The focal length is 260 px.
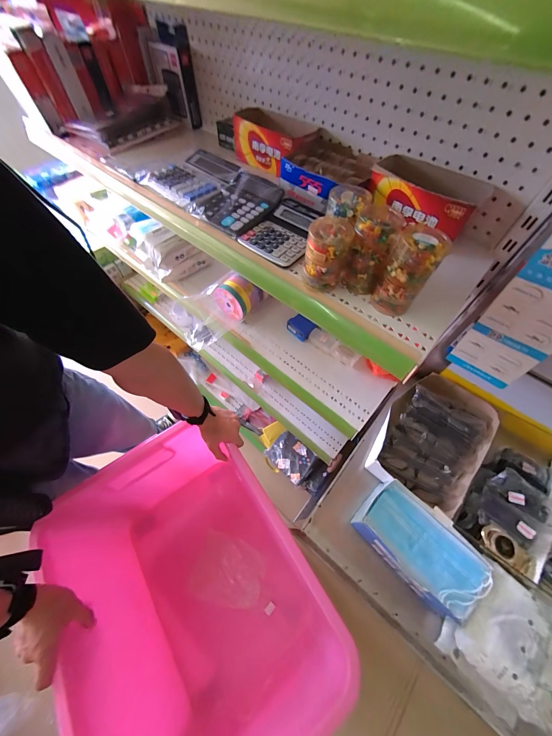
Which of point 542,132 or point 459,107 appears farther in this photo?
point 459,107

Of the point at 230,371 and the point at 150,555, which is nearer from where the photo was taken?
the point at 150,555

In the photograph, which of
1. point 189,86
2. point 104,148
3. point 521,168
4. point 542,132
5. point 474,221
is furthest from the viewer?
point 189,86

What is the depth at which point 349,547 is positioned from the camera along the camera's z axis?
475 mm

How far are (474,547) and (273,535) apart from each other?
456 millimetres

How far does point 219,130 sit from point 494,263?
2.688ft

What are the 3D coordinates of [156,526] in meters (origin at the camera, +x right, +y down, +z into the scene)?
(-0.343, 0.454, 0.752)

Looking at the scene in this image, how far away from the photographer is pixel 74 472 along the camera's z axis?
0.649 m

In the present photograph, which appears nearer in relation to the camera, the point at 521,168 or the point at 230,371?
the point at 521,168

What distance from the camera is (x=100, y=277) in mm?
237

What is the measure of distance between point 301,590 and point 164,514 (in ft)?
1.400

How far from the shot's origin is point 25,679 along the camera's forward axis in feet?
2.772

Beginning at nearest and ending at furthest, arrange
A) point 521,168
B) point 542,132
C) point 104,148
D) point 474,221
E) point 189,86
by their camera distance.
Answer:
point 542,132, point 521,168, point 474,221, point 104,148, point 189,86

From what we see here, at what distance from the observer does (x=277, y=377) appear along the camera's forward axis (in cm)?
70.0

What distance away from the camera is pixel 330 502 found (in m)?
0.511

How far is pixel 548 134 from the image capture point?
1.219 ft

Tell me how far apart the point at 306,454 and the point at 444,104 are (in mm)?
1016

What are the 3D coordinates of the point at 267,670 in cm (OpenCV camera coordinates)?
(-1.7, 65.0, 56.2)

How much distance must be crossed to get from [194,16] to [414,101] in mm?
725

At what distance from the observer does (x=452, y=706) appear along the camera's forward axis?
1.046m

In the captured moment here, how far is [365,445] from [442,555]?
21.6 centimetres

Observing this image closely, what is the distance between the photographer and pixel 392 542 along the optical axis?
0.436m

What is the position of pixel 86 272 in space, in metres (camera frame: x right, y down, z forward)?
(-0.169, -0.085, 0.234)
